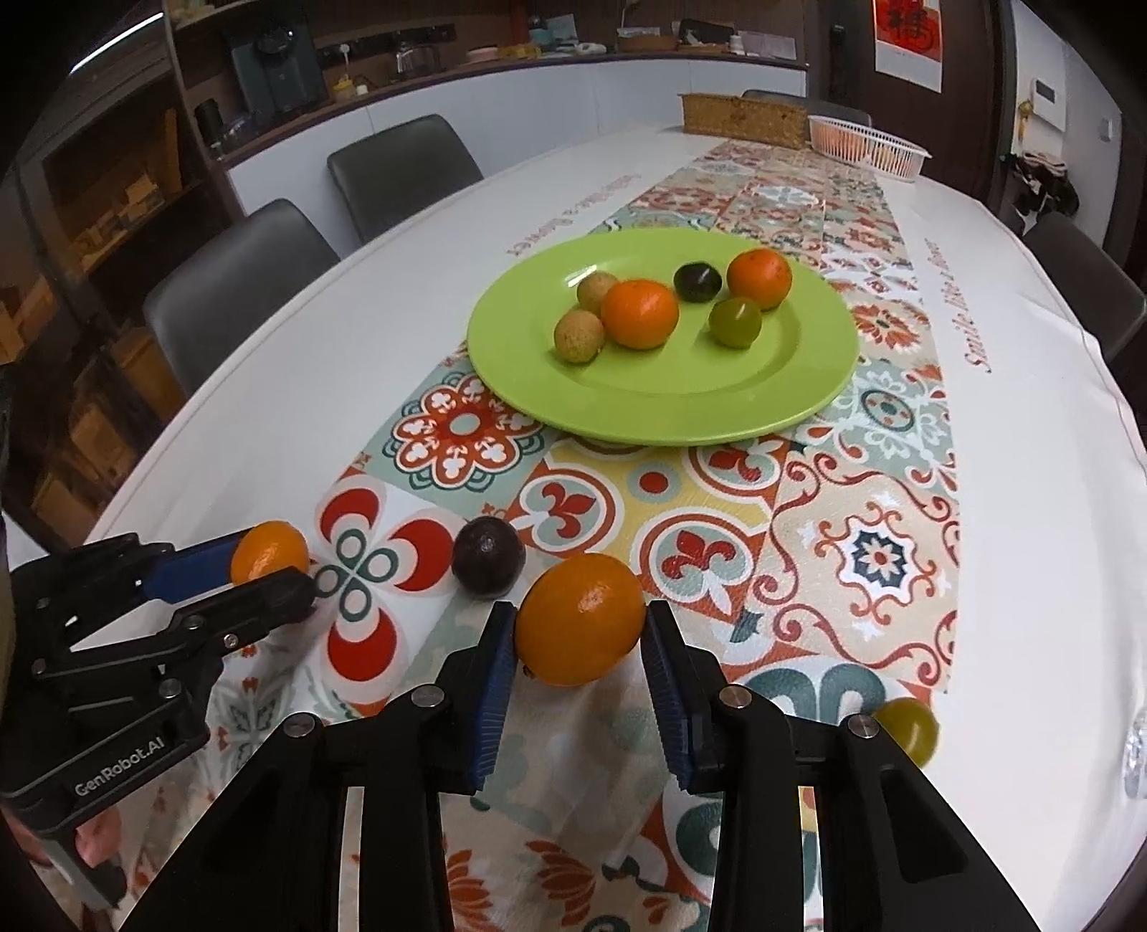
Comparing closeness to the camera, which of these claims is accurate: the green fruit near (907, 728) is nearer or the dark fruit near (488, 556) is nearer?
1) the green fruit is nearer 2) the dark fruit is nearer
1
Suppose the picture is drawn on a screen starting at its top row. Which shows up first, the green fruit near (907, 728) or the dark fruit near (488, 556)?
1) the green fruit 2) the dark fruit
2
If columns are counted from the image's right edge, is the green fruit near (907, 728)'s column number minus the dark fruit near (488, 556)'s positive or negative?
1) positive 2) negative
2
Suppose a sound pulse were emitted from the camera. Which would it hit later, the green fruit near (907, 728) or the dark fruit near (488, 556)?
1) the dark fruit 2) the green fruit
1
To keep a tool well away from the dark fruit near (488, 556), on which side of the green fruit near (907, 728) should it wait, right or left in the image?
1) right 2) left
1
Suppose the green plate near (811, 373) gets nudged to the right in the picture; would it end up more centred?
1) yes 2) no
2
